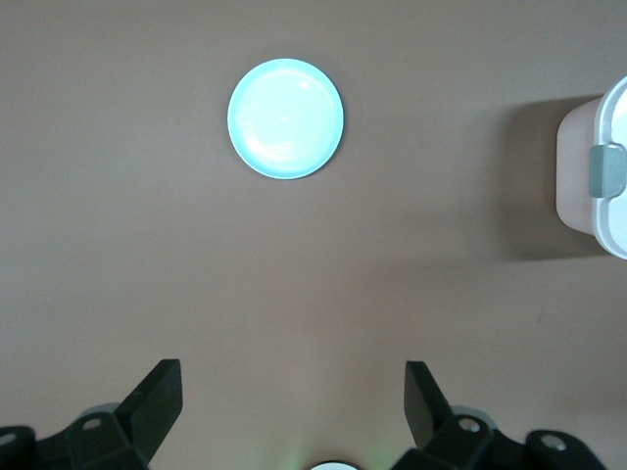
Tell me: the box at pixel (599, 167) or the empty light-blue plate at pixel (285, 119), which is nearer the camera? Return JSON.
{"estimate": "box"}

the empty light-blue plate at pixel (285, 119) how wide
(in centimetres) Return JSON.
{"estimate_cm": 18.7}

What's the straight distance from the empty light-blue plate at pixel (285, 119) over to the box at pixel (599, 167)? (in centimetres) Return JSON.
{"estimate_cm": 43.9}

